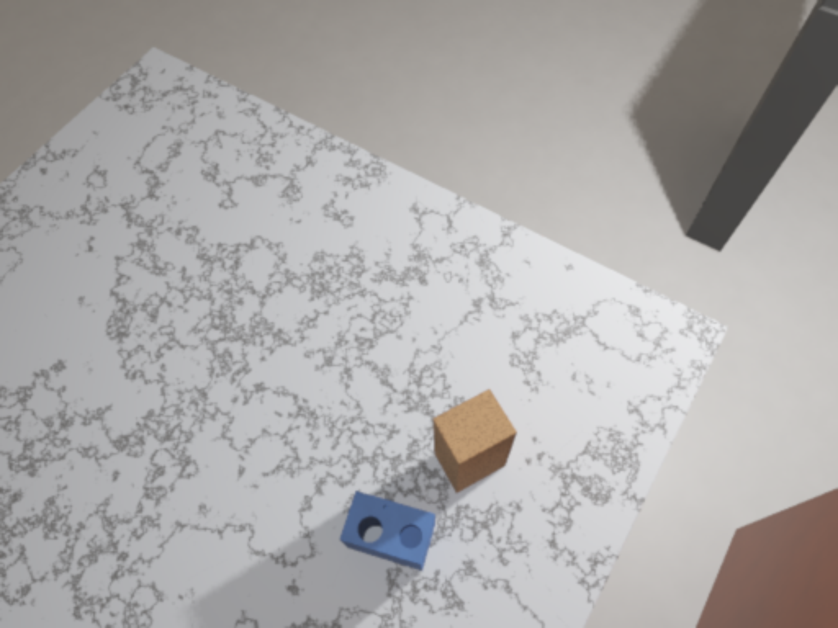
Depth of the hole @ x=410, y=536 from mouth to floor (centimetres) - 1.4 cm
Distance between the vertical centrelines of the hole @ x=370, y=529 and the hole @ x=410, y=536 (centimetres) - 4.3 cm
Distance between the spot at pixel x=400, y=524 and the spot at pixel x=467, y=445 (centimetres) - 11.8 cm
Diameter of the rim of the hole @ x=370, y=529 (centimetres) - 2.6 cm
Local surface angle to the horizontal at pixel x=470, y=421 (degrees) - 0 deg
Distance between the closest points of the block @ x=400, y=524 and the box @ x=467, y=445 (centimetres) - 4.1 cm
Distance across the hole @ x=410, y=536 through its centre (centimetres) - 2.4 cm
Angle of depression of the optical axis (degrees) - 63 deg
